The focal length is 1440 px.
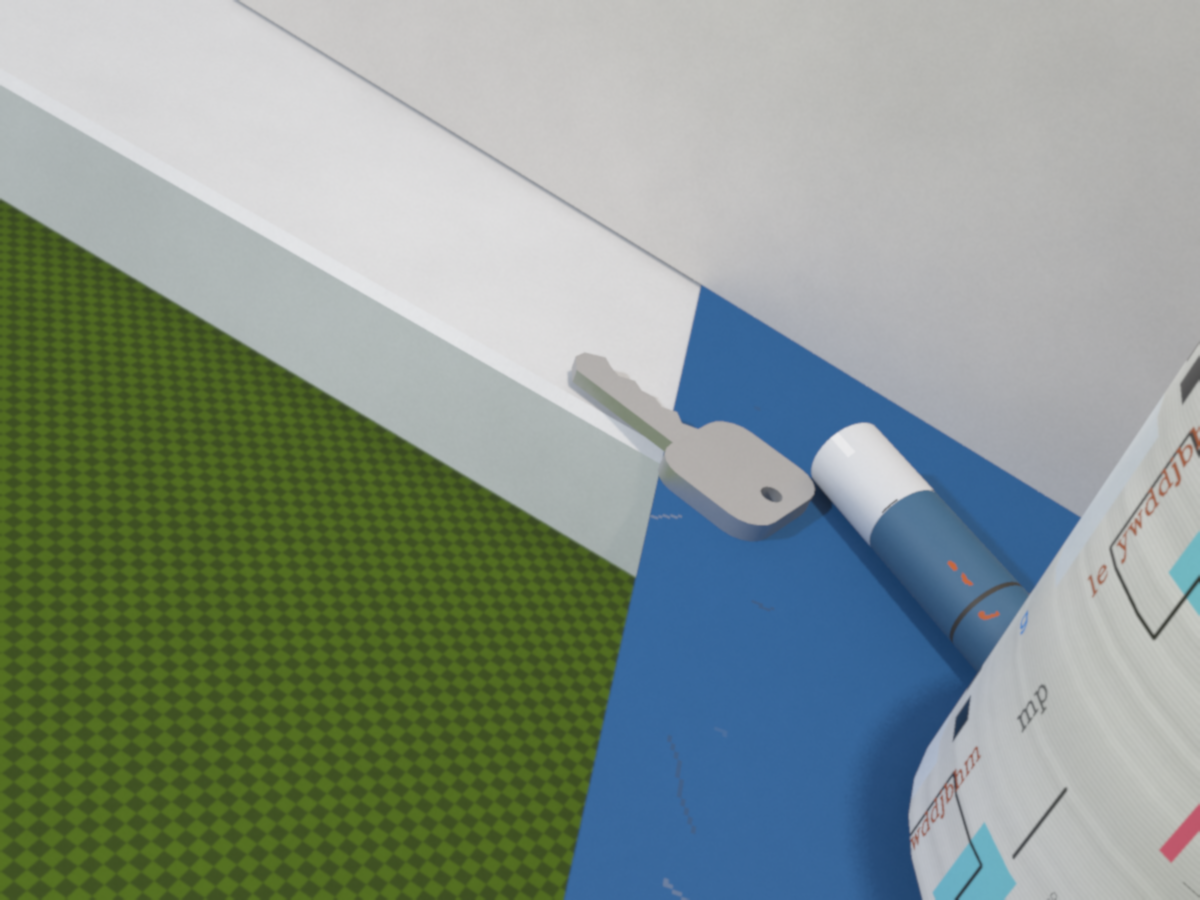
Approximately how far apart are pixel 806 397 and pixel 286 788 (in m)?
0.81

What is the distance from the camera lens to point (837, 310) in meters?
0.29

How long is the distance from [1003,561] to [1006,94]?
0.271ft

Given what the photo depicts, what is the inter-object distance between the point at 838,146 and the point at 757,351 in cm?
4.3

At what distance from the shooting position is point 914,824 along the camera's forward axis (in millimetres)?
191

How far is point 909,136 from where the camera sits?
268mm

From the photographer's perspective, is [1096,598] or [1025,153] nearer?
[1096,598]

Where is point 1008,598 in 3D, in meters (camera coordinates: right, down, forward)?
(0.064, 0.023, 0.225)

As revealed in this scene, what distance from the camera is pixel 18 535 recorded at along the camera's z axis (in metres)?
1.11

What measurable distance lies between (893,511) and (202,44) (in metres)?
0.19

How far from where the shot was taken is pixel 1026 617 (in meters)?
0.18

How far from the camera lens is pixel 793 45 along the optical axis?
27.3 centimetres

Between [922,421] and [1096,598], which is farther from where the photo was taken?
[922,421]

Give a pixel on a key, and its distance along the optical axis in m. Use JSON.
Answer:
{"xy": [706, 458], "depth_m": 0.248}

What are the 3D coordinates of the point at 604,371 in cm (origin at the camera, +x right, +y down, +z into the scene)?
(0.1, -1.4, 26.1)

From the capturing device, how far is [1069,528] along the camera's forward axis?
0.27 m

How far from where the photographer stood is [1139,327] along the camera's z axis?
0.26m

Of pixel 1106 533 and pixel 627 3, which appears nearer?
pixel 1106 533
